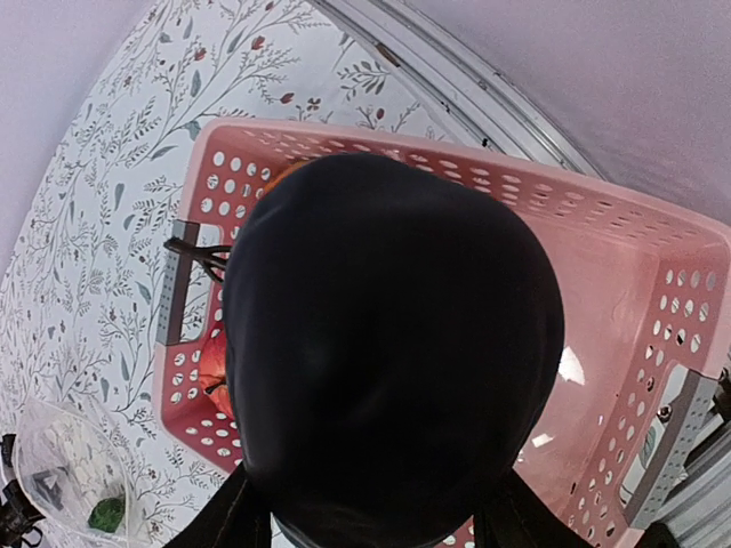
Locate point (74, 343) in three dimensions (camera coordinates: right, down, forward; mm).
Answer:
(-378, 92, 398)

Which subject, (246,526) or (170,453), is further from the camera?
(170,453)

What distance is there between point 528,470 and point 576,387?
0.212ft

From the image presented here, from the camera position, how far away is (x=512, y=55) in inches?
9.50

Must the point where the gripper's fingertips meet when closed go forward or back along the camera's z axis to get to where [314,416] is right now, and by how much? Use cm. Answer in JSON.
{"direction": "back", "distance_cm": 3.2}

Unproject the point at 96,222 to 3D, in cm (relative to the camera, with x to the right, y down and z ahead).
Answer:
(-31.6, -5.8, 37.6)

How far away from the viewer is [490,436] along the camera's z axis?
2.53 inches

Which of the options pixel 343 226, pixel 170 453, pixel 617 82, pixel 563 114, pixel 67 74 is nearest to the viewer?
pixel 343 226

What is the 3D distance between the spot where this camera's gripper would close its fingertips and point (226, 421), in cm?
19.9

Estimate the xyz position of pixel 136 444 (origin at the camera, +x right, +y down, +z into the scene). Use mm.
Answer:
(-260, 195, 356)

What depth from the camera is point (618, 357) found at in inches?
7.94

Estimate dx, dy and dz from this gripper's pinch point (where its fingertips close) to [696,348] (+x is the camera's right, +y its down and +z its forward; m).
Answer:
(0.149, -0.017, 0.039)

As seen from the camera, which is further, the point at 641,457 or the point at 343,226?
the point at 641,457

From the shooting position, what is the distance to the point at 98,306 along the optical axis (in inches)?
14.71

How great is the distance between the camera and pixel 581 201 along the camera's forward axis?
0.523ft

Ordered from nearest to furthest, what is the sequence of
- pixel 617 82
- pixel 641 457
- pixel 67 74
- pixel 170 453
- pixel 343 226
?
pixel 343 226 < pixel 641 457 < pixel 617 82 < pixel 170 453 < pixel 67 74

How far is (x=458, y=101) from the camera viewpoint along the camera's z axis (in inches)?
10.15

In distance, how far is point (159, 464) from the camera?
1.126ft

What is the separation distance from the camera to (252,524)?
0.073 m

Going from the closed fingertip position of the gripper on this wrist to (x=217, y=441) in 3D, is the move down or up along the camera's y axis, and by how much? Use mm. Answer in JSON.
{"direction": "down", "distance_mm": 60}

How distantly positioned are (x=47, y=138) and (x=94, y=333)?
0.311 metres

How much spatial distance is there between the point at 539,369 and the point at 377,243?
41 mm

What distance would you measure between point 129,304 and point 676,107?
0.488m

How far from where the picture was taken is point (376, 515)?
0.065m

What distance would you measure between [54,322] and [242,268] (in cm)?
55.0

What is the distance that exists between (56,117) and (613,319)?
0.678 m

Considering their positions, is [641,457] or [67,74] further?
[67,74]
